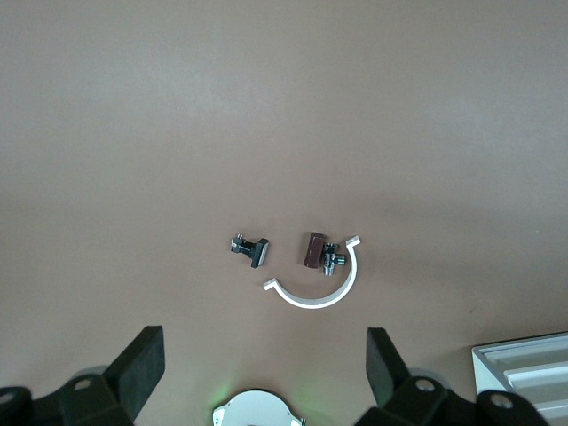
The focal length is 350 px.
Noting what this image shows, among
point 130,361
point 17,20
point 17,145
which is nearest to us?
point 130,361

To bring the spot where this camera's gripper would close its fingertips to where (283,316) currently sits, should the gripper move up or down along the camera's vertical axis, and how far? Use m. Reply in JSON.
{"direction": "down", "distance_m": 0.135}

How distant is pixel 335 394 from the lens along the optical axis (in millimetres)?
715

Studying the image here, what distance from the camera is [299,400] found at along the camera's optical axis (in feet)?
2.37

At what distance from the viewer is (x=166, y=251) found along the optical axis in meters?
0.66

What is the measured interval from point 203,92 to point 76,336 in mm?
561

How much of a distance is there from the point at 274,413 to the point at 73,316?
1.502 ft

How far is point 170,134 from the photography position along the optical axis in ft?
2.00

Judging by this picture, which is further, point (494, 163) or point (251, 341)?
point (251, 341)

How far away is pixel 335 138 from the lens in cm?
60.1

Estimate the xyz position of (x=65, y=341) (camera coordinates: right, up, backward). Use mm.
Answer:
(-463, -260, -712)

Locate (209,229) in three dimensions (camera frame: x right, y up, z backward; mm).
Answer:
(-146, -24, -647)

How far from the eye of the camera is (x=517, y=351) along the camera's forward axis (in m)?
0.65

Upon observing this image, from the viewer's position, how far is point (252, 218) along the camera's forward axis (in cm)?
63.9

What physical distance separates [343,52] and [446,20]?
0.17 metres

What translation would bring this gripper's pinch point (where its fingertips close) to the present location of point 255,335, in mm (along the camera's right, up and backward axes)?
(-53, -178, -527)

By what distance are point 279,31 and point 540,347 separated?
0.75 m

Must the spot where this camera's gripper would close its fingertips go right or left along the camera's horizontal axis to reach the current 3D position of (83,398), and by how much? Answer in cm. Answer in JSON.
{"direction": "left", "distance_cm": 4.8}

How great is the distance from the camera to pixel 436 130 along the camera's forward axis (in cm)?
59.1

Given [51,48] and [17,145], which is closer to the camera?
[51,48]

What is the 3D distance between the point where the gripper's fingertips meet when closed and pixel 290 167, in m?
0.48

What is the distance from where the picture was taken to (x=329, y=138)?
601mm

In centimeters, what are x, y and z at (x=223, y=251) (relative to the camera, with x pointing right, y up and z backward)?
(-12.1, -6.6, -65.5)

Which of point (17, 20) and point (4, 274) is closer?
point (17, 20)

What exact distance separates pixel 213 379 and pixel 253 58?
63.2 cm

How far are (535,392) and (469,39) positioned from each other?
59.0 centimetres

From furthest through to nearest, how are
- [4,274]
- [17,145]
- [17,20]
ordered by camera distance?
[4,274] > [17,145] > [17,20]
